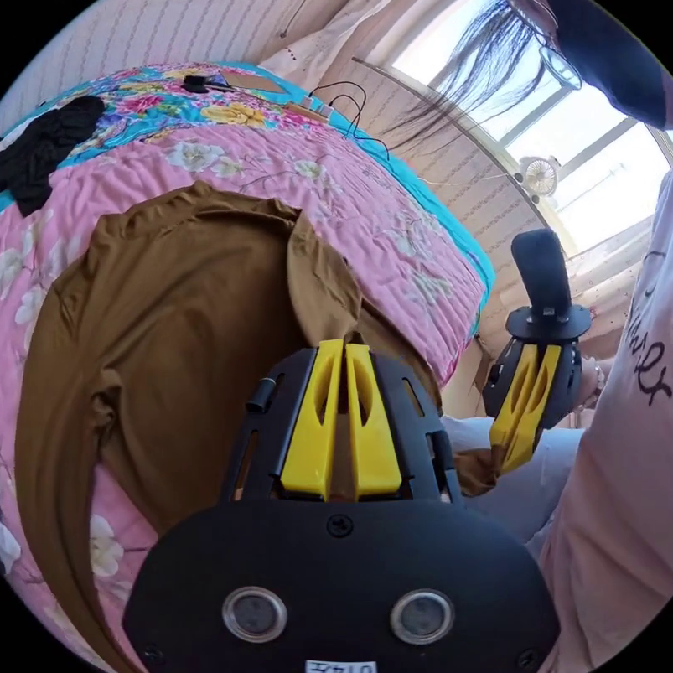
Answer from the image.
Estimate depth: the surface at (x=182, y=501).
A. 176 mm
B. 272 mm
C. 422 mm
D. 114 mm
A.
Find the distance between the brown long sleeve seen at (x=186, y=308) and the camera.
A. 77 mm
B. 141 mm
C. 260 mm
C.
In this photo, does the pink floral bed seen at (x=380, y=207) lie less than 250 mm from the point the shot was taken from?
A. No
B. Yes
A.
What's the spatial distance between the surface at (x=177, y=373) and the pink floral bed seen at (x=380, y=207)?
A. 617 mm
B. 2107 mm
C. 3895 mm
D. 1140 mm
A.
From where the camera sits, does the surface at (x=392, y=218) lie nearer than the surface at (x=177, y=306)?
A. No
B. Yes
A.
What's the depth of the surface at (x=253, y=361) in this frame?
A. 168 mm
B. 445 mm
C. 274 mm
C.
Camera-to-surface at (x=177, y=373) range?
A. 362 mm
B. 145 mm
C. 92 mm
D. 229 mm
D.
how far is the surface at (x=368, y=315) from the surface at (x=182, y=501) in real life
A. 756 mm
B. 176 mm
C. 85 mm
D. 365 mm
D.
